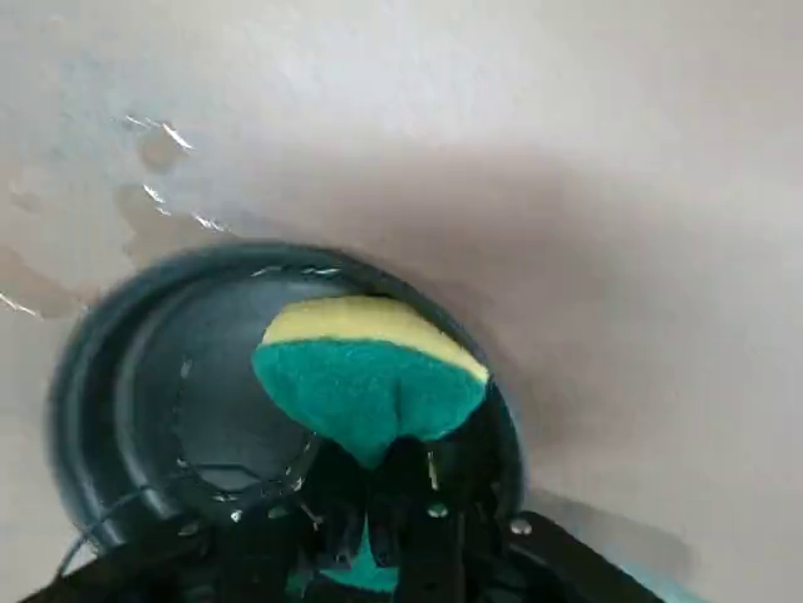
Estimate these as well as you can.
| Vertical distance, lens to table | 6.3 in |
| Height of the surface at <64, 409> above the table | 1.0 in |
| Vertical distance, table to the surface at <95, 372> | 0.8 in |
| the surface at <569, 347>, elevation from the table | 0.0 in |
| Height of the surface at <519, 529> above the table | 3.1 in |
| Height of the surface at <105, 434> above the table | 0.7 in |
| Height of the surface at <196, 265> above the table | 1.0 in |
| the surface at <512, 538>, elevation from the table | 3.2 in |
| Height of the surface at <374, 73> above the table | 0.0 in |
